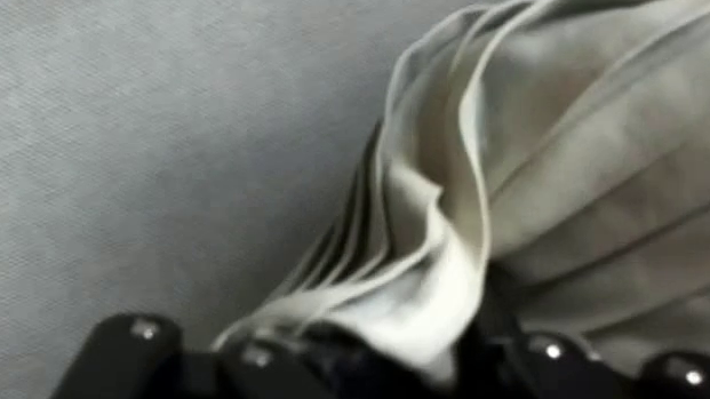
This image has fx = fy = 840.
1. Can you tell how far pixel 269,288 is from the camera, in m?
0.264 m.
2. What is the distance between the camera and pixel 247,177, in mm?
260 mm.
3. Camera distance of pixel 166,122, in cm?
25.4 cm.
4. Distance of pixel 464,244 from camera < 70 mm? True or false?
False.
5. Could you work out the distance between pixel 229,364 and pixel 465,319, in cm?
4.5 cm.
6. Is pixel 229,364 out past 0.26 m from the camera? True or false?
False.
